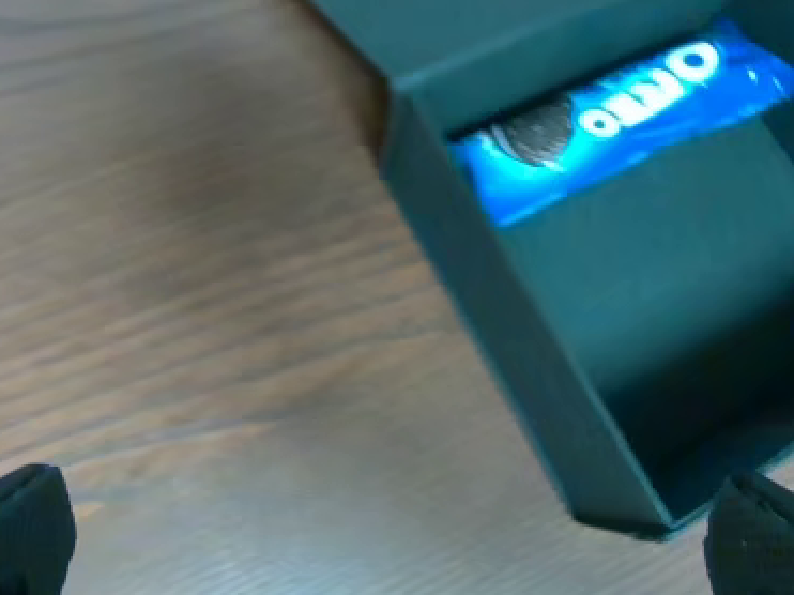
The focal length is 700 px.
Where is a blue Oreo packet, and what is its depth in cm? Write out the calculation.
Pixel: (542, 153)
Opposite edges: (610, 76), (645, 156)
Span in pixels = √((645 - 610)² + (156 - 76)²) = 87 px
True span ≈ 4.0 cm
Distance = focal length × true span / span in pixels = 700 × 4.0 / 87 = 32.2 cm
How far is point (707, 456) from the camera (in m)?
0.28
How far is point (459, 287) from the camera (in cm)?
30.9
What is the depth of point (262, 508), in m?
0.29
